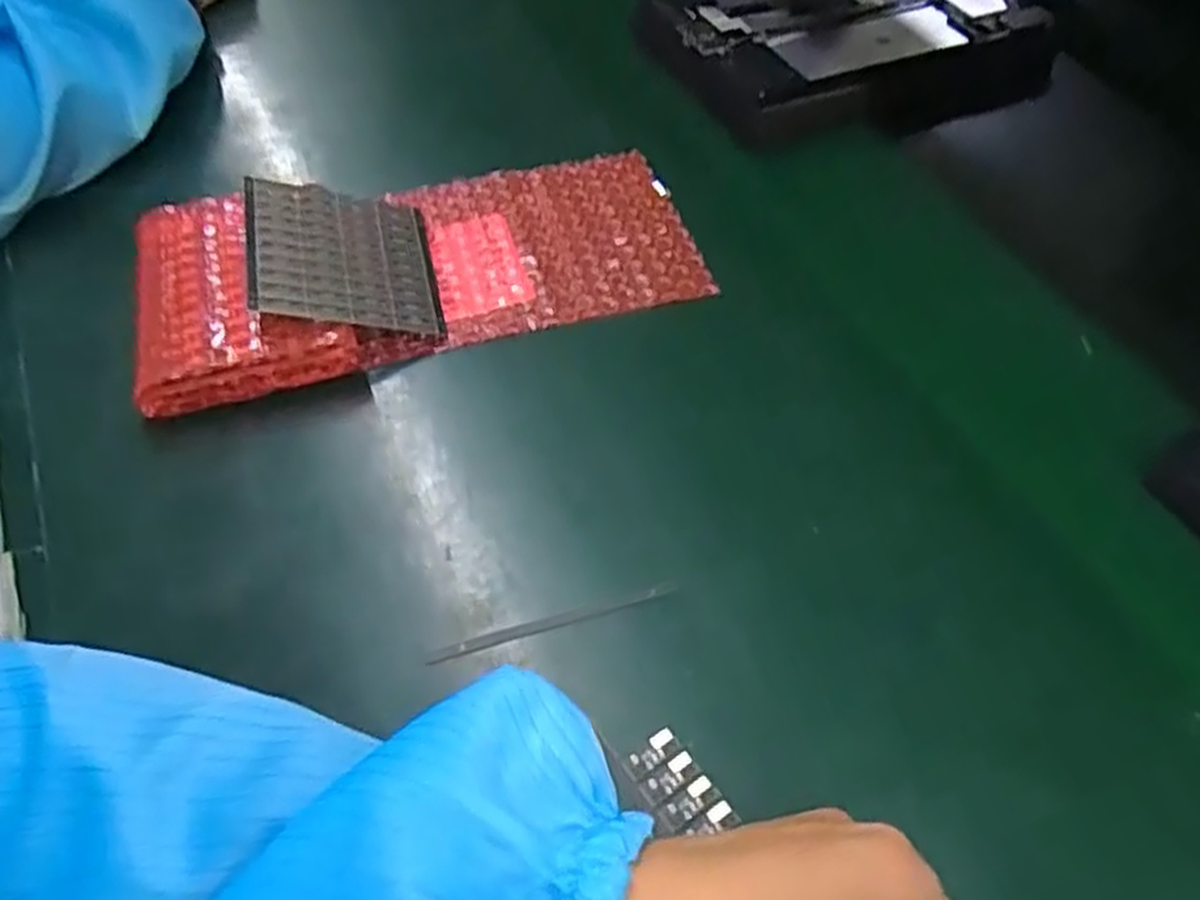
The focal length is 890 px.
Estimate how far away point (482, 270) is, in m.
0.44
